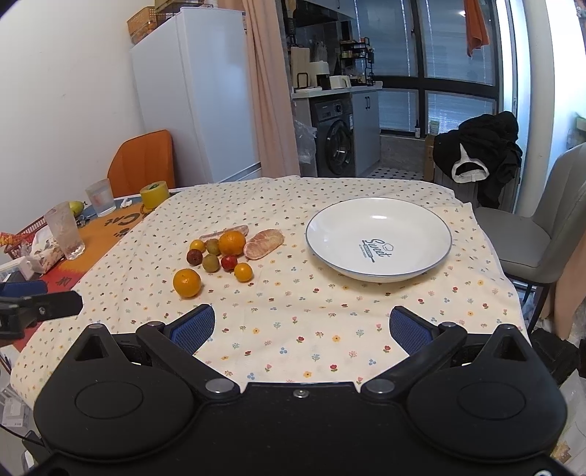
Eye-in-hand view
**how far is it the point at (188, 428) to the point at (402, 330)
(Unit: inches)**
That's roughly 3.9 in.

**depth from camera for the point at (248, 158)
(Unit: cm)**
Close to 135.5 cm.

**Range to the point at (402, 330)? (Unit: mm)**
Maybe 114 mm.

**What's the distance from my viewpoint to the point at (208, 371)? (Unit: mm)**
Somewhere near 61 mm.

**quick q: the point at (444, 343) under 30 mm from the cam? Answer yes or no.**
No.

